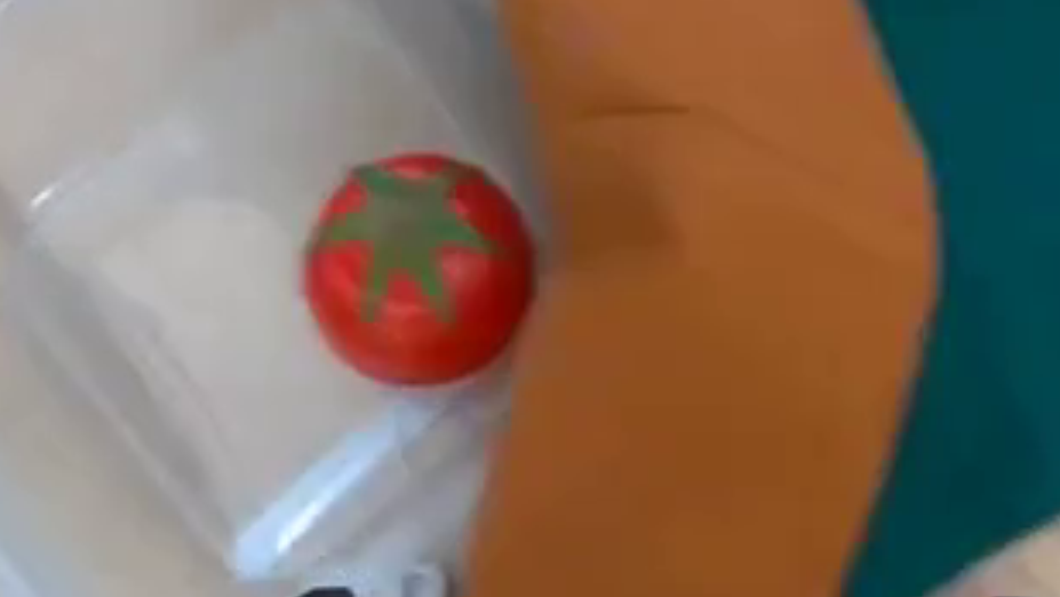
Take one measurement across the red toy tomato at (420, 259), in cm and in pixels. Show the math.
Actual size ≈ 5.2 cm
Edges: (420, 156), (420, 382)
Apparent size = 382 − 156 = 226 px
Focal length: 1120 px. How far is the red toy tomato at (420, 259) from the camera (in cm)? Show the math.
Distance = focal length × actual size ÷ apparent size = 1120 × 5.2 ÷ 226 = 25.8 cm
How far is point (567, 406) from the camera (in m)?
0.210
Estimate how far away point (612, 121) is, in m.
0.215
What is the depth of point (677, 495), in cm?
21.6
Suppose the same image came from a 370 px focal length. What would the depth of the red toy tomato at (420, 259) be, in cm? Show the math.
Distance = focal length × actual size ÷ apparent size = 370 × 5.2 ÷ 226 = 8.5 cm
